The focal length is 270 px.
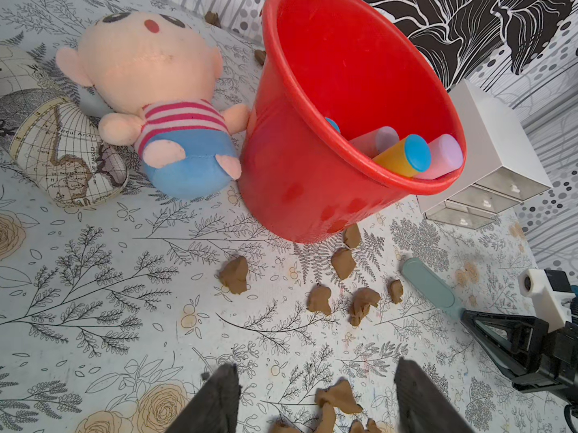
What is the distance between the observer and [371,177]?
17.7cm

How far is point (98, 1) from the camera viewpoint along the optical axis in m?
0.36

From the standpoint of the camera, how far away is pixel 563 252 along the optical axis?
0.61 metres

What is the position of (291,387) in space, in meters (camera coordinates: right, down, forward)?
(0.004, 0.158, 0.270)

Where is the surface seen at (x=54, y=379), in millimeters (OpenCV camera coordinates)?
(-166, 109, 210)

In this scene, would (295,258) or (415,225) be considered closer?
(295,258)

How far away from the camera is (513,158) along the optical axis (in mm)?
384

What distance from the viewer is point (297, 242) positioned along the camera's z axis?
334 millimetres

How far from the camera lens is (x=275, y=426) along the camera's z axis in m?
0.25

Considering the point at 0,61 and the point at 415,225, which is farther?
the point at 415,225

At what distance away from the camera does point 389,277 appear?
0.38 metres

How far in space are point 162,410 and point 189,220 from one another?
0.516 ft

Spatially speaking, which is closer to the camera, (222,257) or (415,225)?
(222,257)

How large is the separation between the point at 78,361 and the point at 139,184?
0.15 metres

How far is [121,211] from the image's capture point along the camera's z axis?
0.27 metres

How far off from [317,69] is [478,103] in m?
0.29

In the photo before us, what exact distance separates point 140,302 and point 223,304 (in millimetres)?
70

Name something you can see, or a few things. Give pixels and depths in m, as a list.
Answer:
- globe-print cylinder (33, 120): 0.239 m
- plush doll (172, 112): 0.254 m
- red bucket (298, 176): 0.220 m
- teal brush (429, 288): 0.402 m
